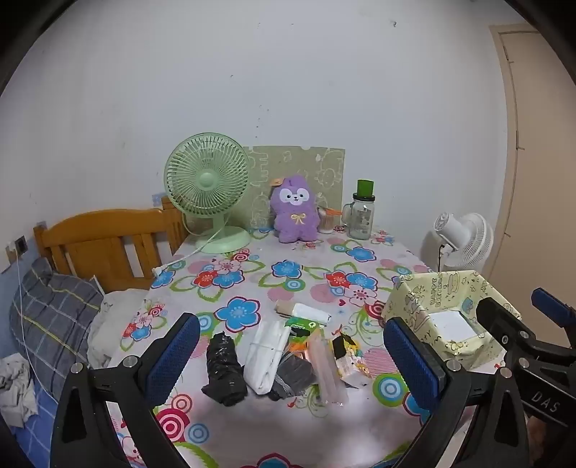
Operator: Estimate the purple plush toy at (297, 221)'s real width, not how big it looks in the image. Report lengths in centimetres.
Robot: The purple plush toy at (297, 221): about 13 cm.
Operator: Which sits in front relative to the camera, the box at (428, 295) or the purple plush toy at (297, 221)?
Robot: It's the box.
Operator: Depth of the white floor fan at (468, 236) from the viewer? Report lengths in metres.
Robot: Approximately 0.69 m.
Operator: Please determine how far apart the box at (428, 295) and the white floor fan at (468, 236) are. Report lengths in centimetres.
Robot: That's roughly 63 cm.
